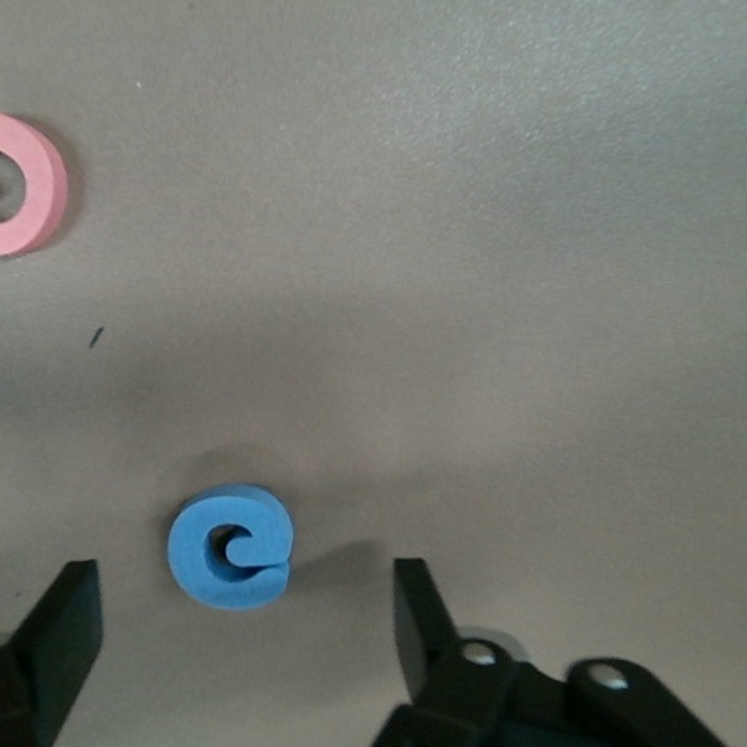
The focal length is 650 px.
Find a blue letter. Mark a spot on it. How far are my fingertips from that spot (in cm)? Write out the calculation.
Where the fingertips would meet: pixel (245, 583), depth: about 16.4 cm
Blue letter: pixel (231, 546), depth: about 16.3 cm
Forward = object depth - fingertip depth = 16.3 - 16.4 = -0.1 cm
Right of the fingertips: about -0.3 cm
Down from the fingertips: about -1.0 cm
Total distance = sqrt(forward^2 + right^2 + down^2) = sqrt((-0.1)^2 + (-0.3)^2 + (-1.0)^2) = 1.0 cm
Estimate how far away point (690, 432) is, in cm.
16.0
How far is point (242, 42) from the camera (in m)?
0.148
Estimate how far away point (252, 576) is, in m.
0.164
